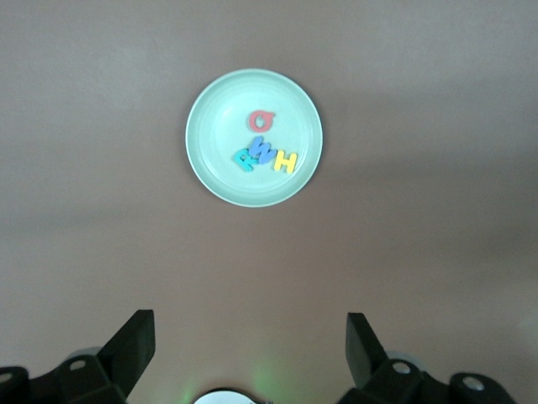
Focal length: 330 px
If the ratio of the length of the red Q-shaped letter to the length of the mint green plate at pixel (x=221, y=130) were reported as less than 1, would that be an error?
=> No.
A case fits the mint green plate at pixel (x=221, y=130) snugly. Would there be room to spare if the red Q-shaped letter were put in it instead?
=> Yes.
